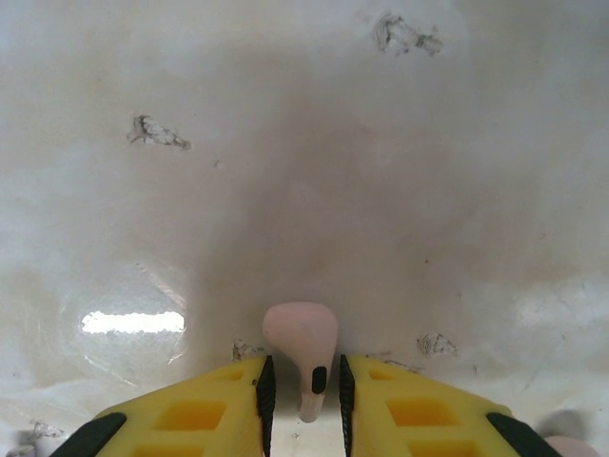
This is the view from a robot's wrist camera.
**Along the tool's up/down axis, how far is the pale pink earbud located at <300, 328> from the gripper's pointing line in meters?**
0.015 m up.

